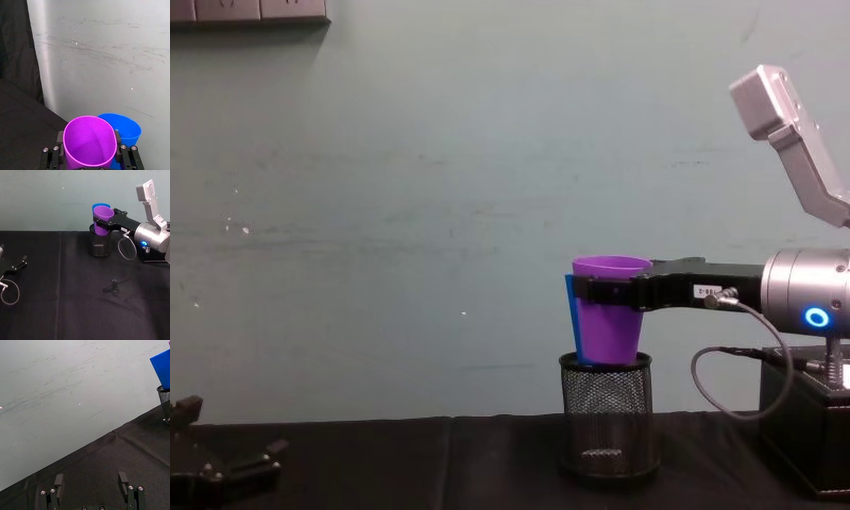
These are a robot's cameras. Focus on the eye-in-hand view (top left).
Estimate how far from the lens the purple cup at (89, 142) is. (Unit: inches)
Estimated at 6.7 in.

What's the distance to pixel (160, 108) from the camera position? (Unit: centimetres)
Pixel (160, 108) sits about 55.8 cm away.

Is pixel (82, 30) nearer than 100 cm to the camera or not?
yep

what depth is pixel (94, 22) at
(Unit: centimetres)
Looks like 63.1 cm.

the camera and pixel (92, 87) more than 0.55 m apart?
yep

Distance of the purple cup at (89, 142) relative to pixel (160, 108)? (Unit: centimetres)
That's roughly 47.4 cm.

